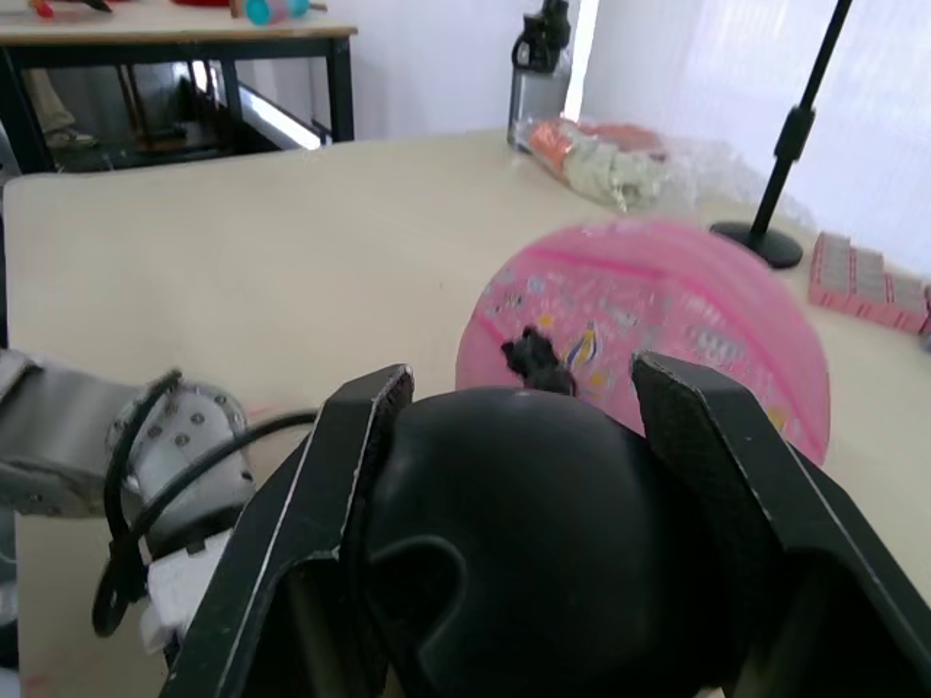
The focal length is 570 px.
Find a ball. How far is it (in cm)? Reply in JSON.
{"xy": [685, 311], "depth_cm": 21.6}
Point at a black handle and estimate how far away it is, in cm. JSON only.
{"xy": [533, 537], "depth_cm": 6.3}
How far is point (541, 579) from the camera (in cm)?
6.0
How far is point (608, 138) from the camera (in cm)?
76.4
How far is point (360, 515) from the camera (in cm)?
6.4
